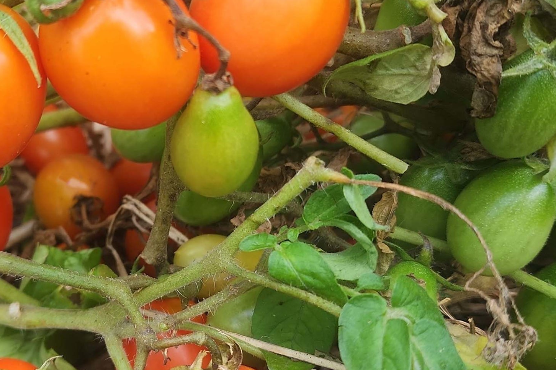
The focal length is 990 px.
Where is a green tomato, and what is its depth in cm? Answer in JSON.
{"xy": [503, 217], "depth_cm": 29.9}
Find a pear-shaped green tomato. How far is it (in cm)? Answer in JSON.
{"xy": [214, 143], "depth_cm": 28.0}
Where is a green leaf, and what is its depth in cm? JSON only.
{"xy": [375, 356], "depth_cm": 25.1}
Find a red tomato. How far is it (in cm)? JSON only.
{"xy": [271, 13], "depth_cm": 25.5}
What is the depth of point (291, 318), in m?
0.29
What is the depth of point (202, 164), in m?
0.28
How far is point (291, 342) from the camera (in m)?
0.29
